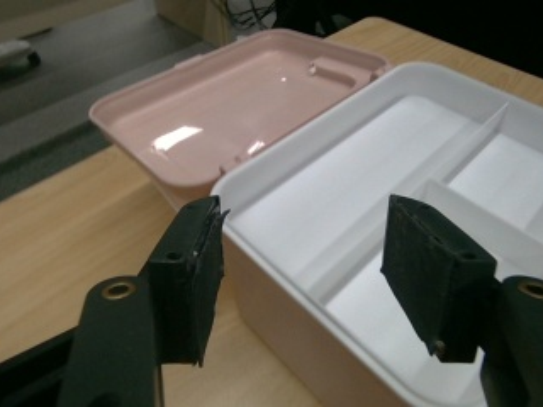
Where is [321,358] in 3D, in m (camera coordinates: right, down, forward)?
(0.025, 0.078, 0.184)

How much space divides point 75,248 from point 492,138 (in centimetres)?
35.4

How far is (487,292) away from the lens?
69 millimetres

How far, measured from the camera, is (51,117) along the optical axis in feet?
4.583

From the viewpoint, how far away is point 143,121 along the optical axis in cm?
30.9

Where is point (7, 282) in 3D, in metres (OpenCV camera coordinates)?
(-0.224, 0.067, 0.306)

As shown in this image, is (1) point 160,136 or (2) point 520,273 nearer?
(2) point 520,273

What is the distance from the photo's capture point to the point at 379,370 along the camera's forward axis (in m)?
0.141

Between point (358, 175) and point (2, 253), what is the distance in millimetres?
317

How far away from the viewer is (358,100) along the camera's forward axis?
0.263 metres

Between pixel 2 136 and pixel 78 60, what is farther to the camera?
pixel 78 60

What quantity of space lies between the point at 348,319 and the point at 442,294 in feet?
0.380

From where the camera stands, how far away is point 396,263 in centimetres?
9.1

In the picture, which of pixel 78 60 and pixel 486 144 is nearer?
pixel 486 144

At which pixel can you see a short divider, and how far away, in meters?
(492, 223), 0.200 meters

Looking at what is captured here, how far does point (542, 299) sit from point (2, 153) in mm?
1576

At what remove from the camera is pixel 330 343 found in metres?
0.160

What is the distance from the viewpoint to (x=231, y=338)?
0.278 meters
